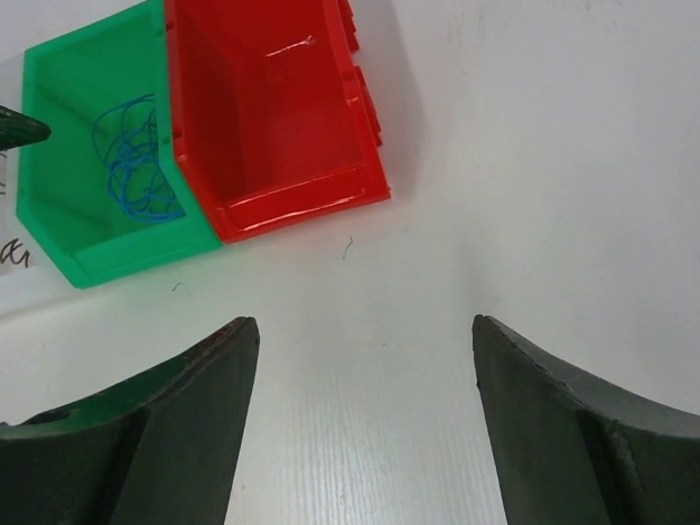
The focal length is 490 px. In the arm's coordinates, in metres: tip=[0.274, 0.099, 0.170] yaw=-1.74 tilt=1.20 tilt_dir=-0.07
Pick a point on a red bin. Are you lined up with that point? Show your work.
Red bin: at (276, 123)
Spot straight below the gripper: (435, 372)
Gap right in the image: about -0.115 m
Gap up in the image: about 0.193 m
Image right, in the arm's axes = (cos(yaw), sin(yaw)) = (cos(-1.74), sin(-1.74)) = (-0.168, -0.986)
Image up, in the arm's axes = (-sin(yaw), cos(yaw)) = (0.986, -0.168)
Move = gap right * image right + gap up * image up = -0.115 * (-0.168, -0.986) + 0.193 * (0.986, -0.168) = (0.210, 0.081) m
Target = tip + move = (0.274, 0.099) + (0.210, 0.081) = (0.484, 0.180) m
Distance to move = sqrt(0.210^2 + 0.081^2) = 0.225 m
Lined up (within 0.02 m)? 0.225 >= 0.02, so no
